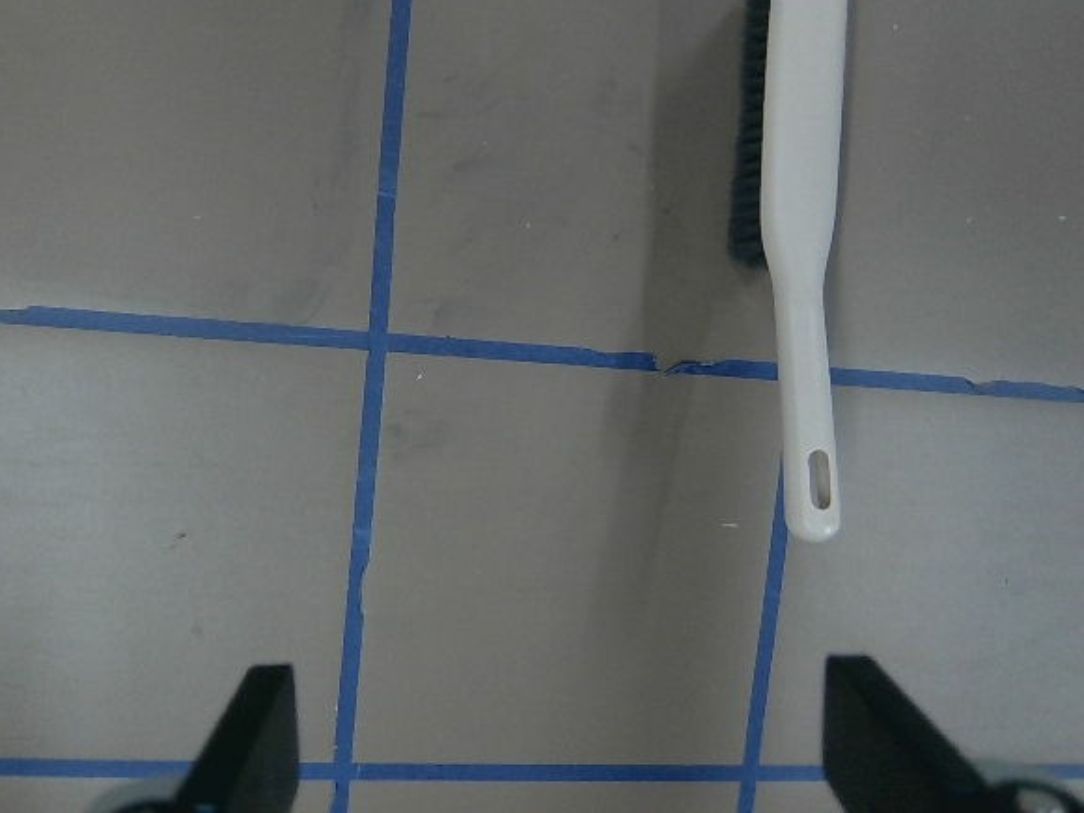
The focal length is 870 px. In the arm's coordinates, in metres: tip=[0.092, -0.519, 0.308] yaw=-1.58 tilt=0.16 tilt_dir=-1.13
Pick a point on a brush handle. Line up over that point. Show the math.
Brush handle: at (808, 2)
Spot straight below the gripper: (435, 459)
Error right in the image ≈ 0.182 m
Error up in the image ≈ 0.223 m
Image right, in the arm's axes = (cos(yaw), sin(yaw)) = (cos(-1.58), sin(-1.58)) = (-0.009, -1.000)
Image up, in the arm's axes = (-sin(yaw), cos(yaw)) = (1.000, -0.009)
Move = error right × image right + error up × image up = 0.182 × (-0.009, -1.000) + 0.223 × (1.000, -0.009) = (0.221, -0.184) m
Target = tip + move = (0.092, -0.519) + (0.221, -0.184) = (0.313, -0.703) m
Length of the move = √(0.221² + (-0.184)²) = 0.288 m
Lined up to begin with (within 0.02 m)? 0.288 ≥ 0.02, so no
